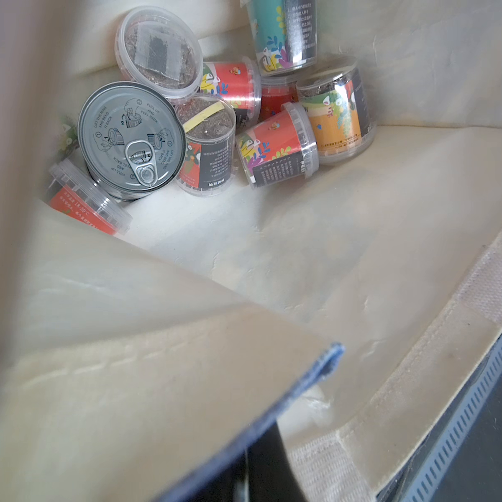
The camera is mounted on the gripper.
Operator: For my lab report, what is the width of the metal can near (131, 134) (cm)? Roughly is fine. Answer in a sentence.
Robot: From the image, the width of the metal can near (131, 134) is estimated at 7 cm.
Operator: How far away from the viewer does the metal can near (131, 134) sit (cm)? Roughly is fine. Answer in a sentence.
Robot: Measured from the camera, the metal can near (131, 134) is 20 cm away.
